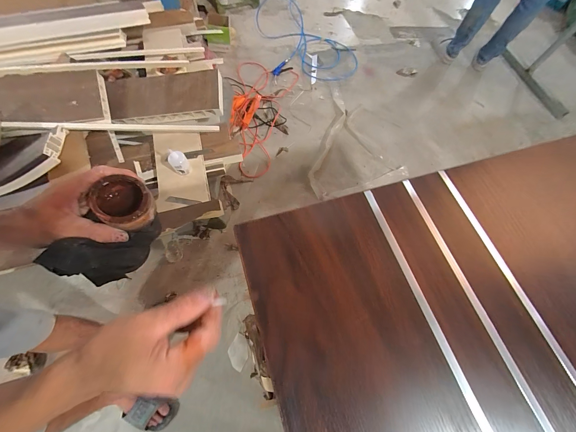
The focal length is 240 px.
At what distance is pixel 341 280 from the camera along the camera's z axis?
22.4 centimetres

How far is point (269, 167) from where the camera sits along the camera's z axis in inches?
49.00

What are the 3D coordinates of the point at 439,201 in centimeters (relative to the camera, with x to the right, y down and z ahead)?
(17.6, -1.7, 28.3)

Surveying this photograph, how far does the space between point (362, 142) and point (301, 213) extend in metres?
1.38

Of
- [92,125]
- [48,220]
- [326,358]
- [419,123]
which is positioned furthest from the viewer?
[419,123]

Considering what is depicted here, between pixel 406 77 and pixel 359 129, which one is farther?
pixel 406 77

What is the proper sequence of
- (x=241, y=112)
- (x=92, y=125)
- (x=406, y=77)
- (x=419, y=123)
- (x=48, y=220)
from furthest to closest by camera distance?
(x=406, y=77), (x=419, y=123), (x=241, y=112), (x=92, y=125), (x=48, y=220)

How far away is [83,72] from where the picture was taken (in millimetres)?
734

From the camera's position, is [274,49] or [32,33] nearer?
[32,33]

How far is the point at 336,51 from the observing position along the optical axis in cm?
173.1

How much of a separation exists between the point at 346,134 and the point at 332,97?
27.3cm

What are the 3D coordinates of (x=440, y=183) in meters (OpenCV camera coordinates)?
(0.179, -0.039, 0.284)

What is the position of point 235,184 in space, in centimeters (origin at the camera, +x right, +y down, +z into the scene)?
(-26.5, -15.8, 123.2)

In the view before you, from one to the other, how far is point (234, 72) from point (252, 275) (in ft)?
5.32

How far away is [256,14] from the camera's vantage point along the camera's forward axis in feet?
5.91

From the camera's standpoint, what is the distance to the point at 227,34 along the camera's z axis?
1.54 meters

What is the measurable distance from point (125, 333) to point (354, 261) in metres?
0.20

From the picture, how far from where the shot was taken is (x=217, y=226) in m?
1.04

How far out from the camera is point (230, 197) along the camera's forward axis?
119.0 cm

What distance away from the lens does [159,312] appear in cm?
20.0

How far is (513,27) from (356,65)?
3.306ft

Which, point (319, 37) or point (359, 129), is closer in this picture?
point (359, 129)

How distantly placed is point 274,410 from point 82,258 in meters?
0.89
